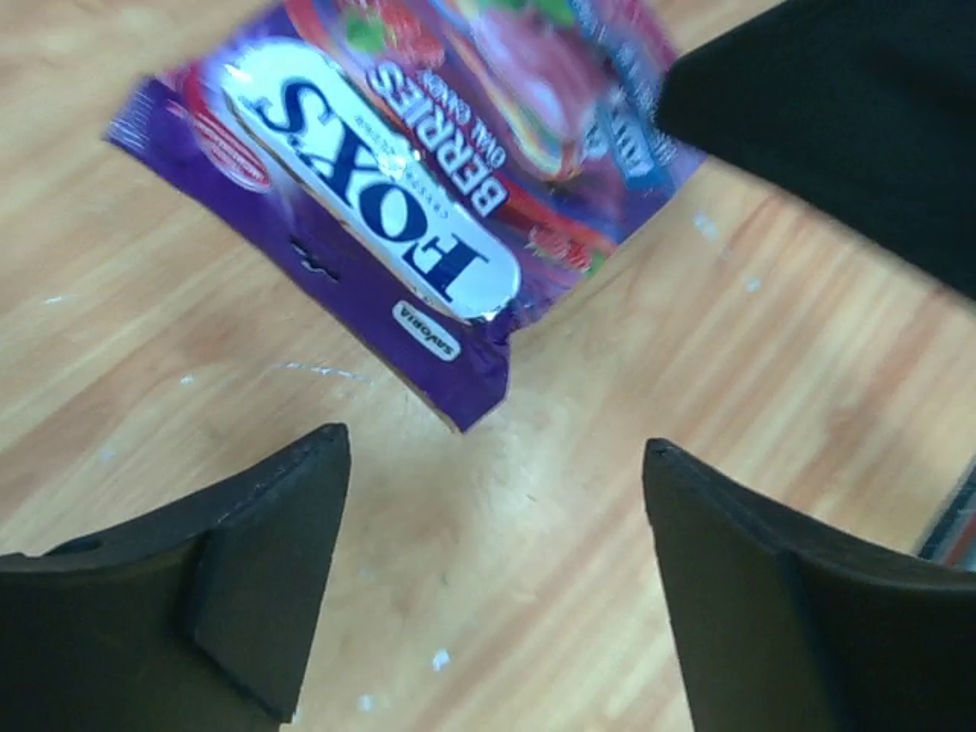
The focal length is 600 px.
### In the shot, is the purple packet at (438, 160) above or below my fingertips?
Above.

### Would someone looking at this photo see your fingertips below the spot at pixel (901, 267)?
Yes.

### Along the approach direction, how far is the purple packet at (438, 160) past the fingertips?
80 mm.

